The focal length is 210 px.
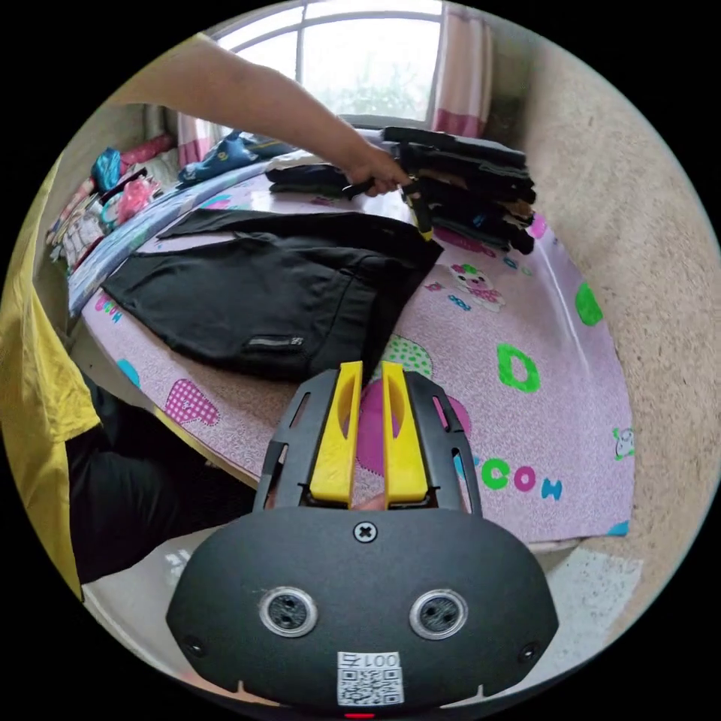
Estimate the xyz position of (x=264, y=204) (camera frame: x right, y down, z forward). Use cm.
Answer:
(-30.3, -50.1, 49.2)

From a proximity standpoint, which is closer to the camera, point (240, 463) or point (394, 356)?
point (240, 463)

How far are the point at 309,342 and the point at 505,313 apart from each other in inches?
13.20

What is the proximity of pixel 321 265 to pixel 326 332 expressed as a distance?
0.137 m

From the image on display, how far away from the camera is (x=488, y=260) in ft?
1.312

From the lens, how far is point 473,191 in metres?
0.322

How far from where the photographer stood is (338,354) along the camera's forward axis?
0.768 feet

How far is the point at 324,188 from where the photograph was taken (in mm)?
503

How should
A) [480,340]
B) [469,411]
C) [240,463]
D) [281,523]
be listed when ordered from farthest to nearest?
[480,340], [469,411], [240,463], [281,523]

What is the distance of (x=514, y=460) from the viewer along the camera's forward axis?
0.199 metres

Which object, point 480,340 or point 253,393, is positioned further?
point 480,340

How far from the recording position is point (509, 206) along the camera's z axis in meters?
0.309

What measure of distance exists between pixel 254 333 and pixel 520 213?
0.584 m

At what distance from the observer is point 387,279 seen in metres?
0.302

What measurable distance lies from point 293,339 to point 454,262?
35.2 centimetres

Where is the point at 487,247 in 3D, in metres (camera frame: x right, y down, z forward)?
(0.322, -0.307, 0.432)

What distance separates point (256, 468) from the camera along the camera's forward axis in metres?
0.183

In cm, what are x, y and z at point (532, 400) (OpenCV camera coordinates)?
(24.2, 4.8, 23.9)

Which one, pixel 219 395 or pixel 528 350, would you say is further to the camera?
pixel 528 350

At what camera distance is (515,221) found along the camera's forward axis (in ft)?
1.136

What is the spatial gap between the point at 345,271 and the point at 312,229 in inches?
6.63

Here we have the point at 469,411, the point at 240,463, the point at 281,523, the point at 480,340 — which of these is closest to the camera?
the point at 281,523

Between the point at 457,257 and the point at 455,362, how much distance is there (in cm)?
27.3
